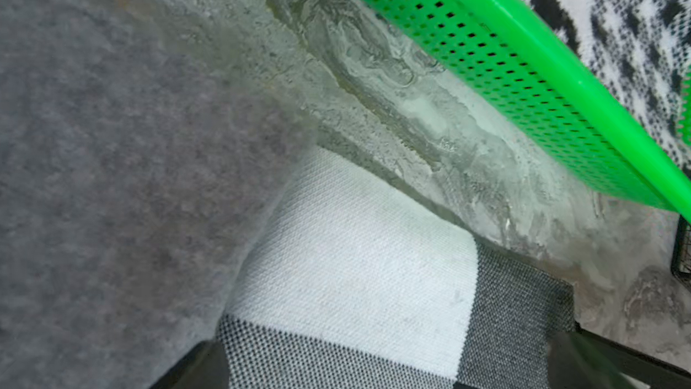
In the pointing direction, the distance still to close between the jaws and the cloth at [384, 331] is 0.06 m.
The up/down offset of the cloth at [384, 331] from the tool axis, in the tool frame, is 0.07 m down.
